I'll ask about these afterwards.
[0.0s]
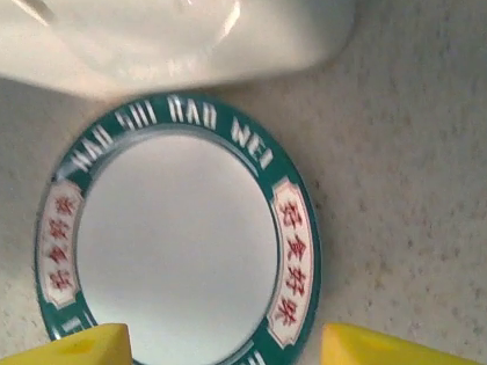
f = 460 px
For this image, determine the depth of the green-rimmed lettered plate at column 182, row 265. ~0.252m.
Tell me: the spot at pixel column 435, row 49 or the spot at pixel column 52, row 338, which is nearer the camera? The spot at pixel column 435, row 49.
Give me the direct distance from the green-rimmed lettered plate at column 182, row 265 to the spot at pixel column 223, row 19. ~0.144m.
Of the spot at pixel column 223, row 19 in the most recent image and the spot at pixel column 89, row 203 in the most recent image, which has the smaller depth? The spot at pixel column 223, row 19 in the most recent image.
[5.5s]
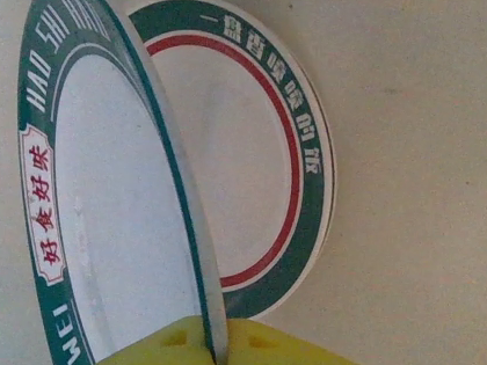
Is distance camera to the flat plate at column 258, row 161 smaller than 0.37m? Yes.
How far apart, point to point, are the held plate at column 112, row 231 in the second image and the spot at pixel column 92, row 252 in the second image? ~0.019m.
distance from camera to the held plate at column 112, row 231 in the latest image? ~0.177m.
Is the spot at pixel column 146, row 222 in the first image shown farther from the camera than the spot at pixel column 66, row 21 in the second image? Yes.
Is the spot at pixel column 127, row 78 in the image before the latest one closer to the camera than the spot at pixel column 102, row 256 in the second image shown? No.
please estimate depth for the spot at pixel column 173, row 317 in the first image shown ~0.252m.
